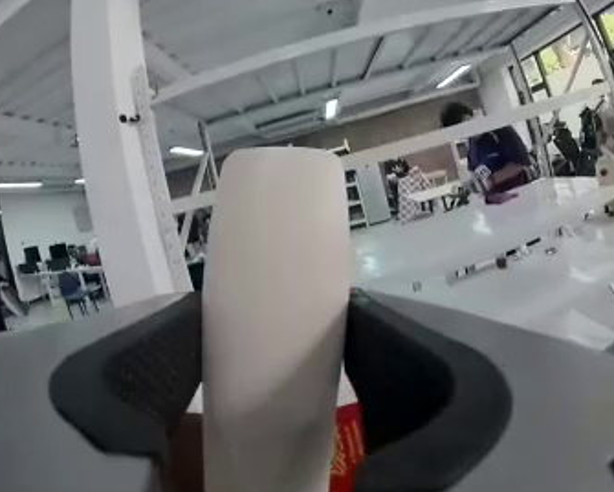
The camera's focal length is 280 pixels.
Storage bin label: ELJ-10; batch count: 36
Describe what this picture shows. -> Two dark gripper fingers close around a long, pale, rounded object, with a white-framed workspace, a long white table, a person in dark clothing and desks with chairs in the background.
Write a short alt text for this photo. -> A gripper with dark fingers holds a smooth off-white object in a bright workshop where a person stands at a table.
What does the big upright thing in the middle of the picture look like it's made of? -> It looks like smooth plastic, though that can't be confirmed just from the photo.
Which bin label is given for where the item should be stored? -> The item should go in the bin labelled ELJ-10.
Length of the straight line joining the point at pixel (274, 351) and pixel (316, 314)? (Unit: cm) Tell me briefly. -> Around 1.7 centimetres, point to point.
